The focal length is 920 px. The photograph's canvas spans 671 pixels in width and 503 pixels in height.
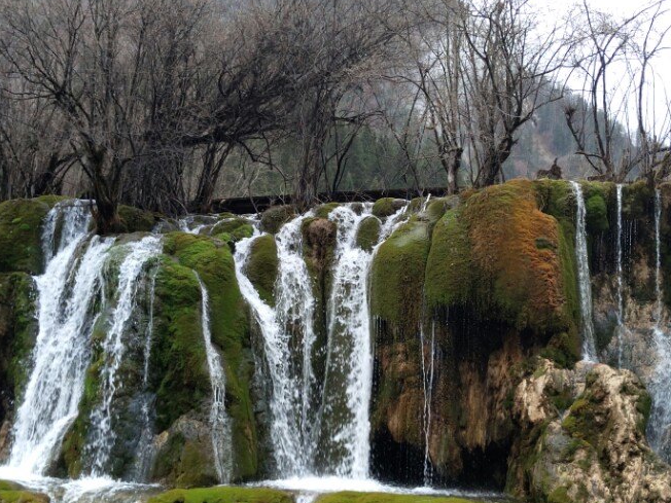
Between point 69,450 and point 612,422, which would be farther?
point 69,450

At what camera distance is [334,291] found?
58.9 feet

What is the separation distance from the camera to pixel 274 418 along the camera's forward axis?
54.8 feet

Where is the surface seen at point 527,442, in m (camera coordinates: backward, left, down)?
(-14.27, -3.02, 3.01)

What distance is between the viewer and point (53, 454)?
15.7 metres

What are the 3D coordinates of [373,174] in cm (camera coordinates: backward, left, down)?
(-3469, -142, -290)

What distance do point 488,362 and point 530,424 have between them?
5.61ft

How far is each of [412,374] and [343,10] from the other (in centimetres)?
1222

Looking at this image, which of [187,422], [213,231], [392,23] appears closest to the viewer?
[187,422]

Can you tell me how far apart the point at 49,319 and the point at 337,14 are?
11.3m

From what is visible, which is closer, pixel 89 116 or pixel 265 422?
pixel 265 422

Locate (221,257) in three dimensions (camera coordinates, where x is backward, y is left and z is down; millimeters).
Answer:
(-17989, 2213, 124)

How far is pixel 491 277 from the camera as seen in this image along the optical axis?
15.9 m

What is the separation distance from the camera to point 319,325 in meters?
17.8

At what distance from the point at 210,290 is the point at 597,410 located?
297 inches

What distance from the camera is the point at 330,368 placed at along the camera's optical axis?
17.1m

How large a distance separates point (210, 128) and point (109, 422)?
32.0ft

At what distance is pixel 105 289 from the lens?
17353 millimetres

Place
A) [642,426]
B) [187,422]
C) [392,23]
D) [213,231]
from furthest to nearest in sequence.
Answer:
1. [392,23]
2. [213,231]
3. [187,422]
4. [642,426]

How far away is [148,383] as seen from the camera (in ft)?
52.8

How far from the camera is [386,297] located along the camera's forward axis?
1677cm

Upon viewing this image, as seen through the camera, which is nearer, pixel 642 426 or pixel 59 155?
pixel 642 426

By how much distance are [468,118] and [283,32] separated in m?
5.25
